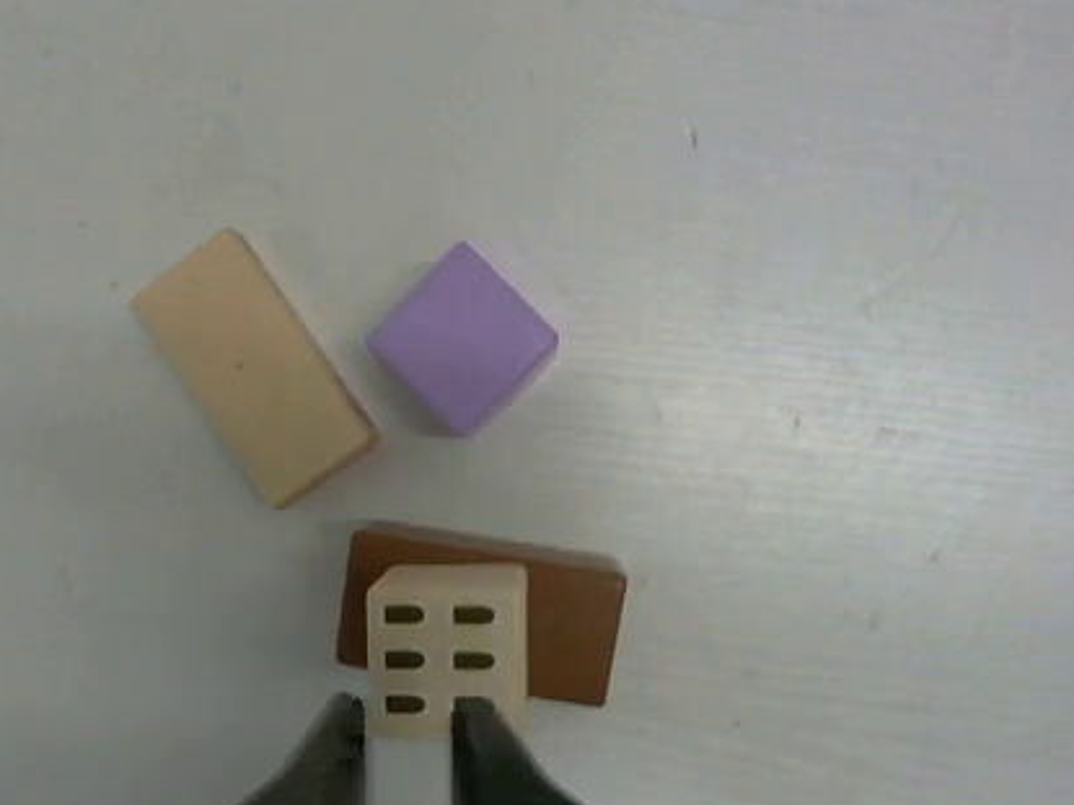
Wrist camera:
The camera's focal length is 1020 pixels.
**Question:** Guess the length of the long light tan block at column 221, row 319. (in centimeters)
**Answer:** I'd guess 5.9 cm.

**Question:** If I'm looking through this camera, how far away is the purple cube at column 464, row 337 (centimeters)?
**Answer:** Its depth is about 21.1 cm.

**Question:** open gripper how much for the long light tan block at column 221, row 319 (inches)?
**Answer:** Something like 1.1 in.

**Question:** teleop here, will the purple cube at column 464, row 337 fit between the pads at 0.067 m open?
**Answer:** yep

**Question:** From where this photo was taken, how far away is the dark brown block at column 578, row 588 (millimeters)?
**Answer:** Roughly 214 mm from the viewpoint.

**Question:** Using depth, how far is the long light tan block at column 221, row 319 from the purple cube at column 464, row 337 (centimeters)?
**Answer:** Best guess: 5.9 cm.

